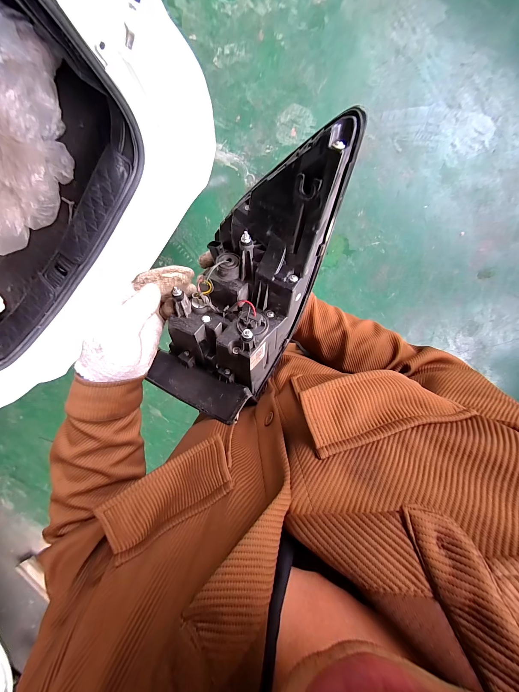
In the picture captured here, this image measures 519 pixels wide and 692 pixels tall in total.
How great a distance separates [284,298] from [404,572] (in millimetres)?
240

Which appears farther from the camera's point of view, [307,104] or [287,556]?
[307,104]

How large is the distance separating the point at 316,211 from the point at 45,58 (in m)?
1.263

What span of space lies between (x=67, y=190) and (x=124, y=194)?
305mm

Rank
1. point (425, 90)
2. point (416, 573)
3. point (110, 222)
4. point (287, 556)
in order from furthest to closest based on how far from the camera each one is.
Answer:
point (425, 90), point (110, 222), point (287, 556), point (416, 573)

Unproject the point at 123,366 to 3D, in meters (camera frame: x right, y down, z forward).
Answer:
(-0.150, 0.022, 0.274)

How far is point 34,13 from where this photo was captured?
0.475 meters

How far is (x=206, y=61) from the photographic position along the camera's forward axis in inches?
48.98

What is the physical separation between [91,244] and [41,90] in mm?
494

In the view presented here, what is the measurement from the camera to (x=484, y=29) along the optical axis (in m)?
1.143

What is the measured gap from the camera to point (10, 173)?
0.855 meters

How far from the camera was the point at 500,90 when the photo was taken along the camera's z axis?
114.8 cm

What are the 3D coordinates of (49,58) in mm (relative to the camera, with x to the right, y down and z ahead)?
(-696, -949, 820)

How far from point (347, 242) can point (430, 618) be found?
143.7 centimetres

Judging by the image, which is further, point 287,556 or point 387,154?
point 387,154

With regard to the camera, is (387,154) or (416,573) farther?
(387,154)

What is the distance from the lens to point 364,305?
1.358 m

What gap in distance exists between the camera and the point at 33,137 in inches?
30.67

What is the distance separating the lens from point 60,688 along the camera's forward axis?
16.8 centimetres

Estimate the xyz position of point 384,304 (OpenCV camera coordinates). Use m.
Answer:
(0.680, -0.224, 1.347)

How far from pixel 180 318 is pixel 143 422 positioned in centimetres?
152.4

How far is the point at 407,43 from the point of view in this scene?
45.94 inches

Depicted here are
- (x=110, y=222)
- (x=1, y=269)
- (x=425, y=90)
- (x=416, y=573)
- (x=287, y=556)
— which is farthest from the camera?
(x=425, y=90)
